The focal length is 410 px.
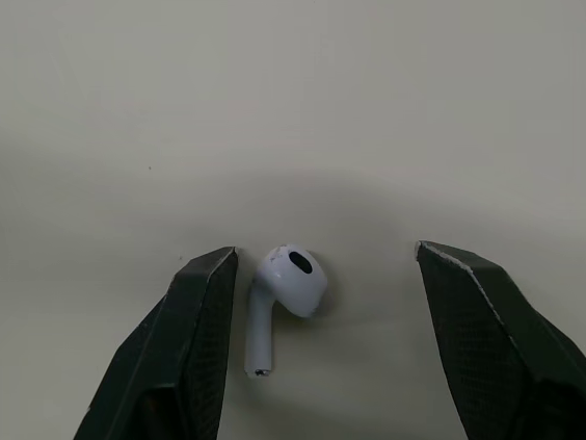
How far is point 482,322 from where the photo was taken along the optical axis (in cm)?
7.0

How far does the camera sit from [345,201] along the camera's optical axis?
0.357ft

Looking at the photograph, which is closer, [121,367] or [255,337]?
[121,367]

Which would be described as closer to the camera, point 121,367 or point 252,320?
point 121,367

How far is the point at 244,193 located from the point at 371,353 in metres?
0.052

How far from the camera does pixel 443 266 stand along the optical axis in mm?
90

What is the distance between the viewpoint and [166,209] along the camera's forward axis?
0.355ft

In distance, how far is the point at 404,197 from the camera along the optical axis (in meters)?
0.110

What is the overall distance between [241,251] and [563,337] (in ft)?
0.230

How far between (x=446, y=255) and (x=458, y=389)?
0.028 metres

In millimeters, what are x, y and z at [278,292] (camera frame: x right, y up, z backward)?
(-3, -17, -96)

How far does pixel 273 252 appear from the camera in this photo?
0.101 metres

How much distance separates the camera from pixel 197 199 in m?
0.109

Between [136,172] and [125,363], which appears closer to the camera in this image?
[125,363]

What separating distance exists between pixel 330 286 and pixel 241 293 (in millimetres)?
23

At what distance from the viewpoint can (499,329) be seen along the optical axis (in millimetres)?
65

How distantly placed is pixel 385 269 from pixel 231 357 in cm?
4.4

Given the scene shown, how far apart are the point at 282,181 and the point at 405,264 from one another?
0.129 feet

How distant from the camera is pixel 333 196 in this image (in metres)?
0.109

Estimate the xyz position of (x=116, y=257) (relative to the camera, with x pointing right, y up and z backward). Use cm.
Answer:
(-4.5, -1.0, -10.4)

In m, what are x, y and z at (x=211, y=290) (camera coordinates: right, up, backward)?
(-0.016, -0.014, -0.079)
